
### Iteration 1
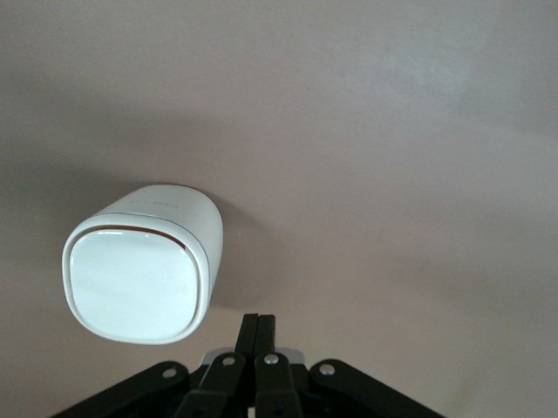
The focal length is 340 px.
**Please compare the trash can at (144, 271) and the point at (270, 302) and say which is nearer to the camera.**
the trash can at (144, 271)


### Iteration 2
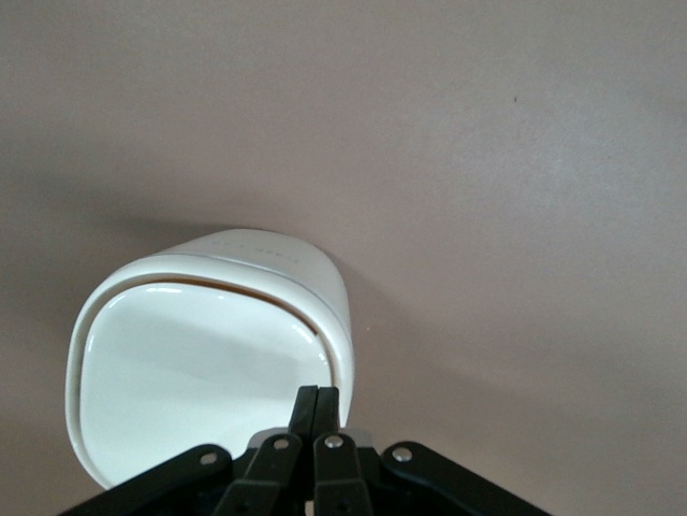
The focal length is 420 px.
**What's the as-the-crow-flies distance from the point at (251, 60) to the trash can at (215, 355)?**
about 200 mm


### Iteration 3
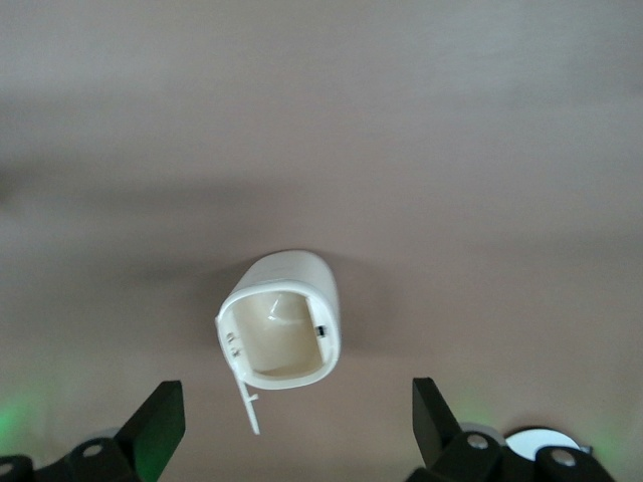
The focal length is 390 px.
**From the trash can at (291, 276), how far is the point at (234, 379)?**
about 278 mm

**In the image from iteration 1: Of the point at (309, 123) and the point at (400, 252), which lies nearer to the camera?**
the point at (309, 123)


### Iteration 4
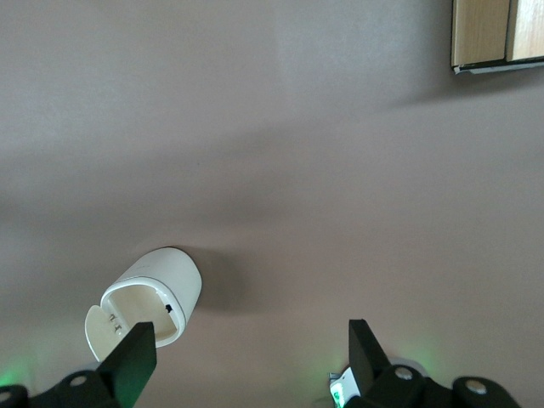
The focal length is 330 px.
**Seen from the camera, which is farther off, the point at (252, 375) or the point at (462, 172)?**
the point at (252, 375)

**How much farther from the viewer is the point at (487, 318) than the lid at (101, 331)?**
about 114 mm

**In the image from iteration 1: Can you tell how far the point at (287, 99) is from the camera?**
about 370 mm

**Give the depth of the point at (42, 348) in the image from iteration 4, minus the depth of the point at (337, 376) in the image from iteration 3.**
156 mm

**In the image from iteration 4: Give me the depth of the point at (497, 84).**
about 488 mm

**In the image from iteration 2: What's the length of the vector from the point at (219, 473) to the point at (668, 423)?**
about 378 mm

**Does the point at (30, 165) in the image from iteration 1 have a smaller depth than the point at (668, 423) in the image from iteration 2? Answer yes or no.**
no

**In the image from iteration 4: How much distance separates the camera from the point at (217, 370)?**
about 731 mm

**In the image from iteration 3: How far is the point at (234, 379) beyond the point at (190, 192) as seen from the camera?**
about 94 mm

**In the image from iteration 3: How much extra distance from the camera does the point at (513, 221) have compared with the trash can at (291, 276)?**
about 81 mm

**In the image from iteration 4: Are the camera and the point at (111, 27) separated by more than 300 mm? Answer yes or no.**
yes

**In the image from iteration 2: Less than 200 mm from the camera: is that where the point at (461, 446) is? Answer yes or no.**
no

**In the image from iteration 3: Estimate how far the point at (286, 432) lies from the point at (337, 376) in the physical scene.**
about 143 mm

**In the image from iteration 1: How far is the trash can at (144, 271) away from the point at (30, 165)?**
about 231 mm

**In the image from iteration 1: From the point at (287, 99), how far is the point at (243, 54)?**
about 65 mm

